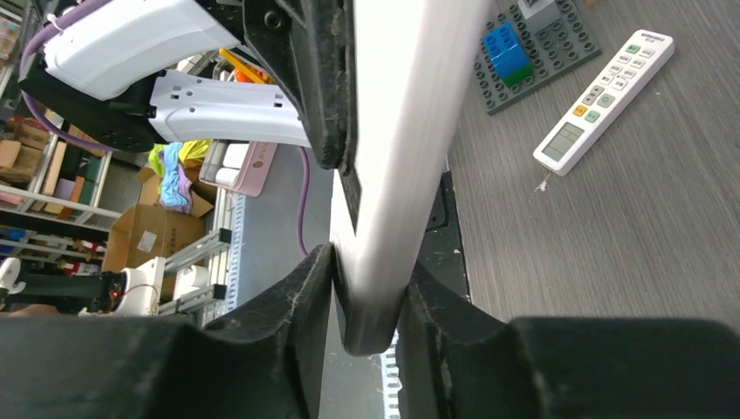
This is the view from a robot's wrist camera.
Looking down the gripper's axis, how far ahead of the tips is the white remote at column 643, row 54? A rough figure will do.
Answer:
25 cm.
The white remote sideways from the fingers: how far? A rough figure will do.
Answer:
25 cm right.
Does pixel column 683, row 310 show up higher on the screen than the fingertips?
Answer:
No.
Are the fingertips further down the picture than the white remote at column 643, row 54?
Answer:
Yes.
